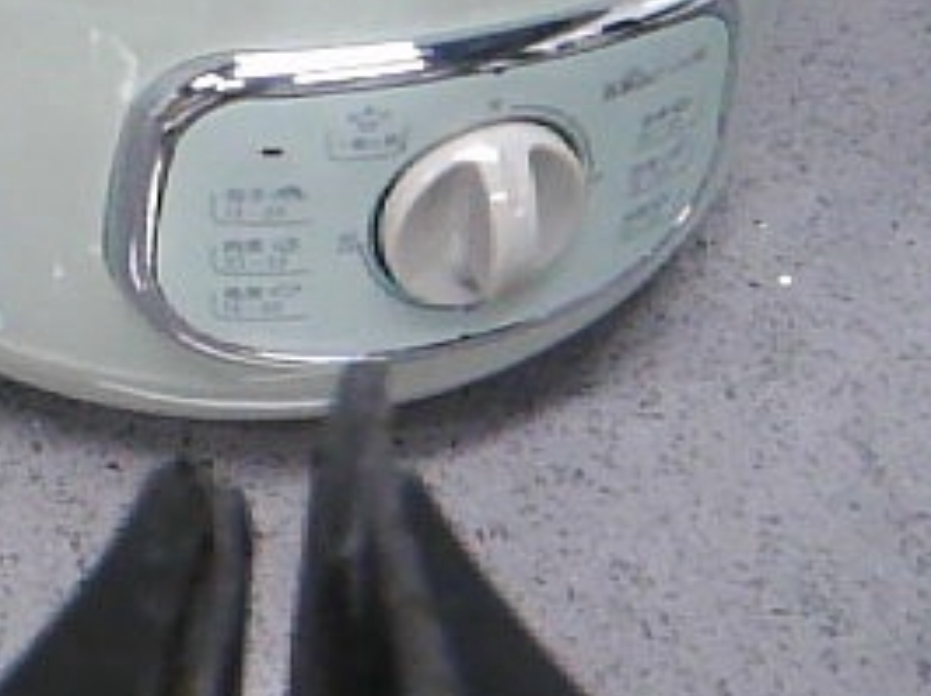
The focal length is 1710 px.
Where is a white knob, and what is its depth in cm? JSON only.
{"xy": [484, 211], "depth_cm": 28.7}
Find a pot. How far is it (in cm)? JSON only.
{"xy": [166, 152], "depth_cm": 28.5}
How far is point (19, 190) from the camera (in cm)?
30.3
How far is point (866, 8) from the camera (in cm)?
48.8
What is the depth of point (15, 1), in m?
0.277
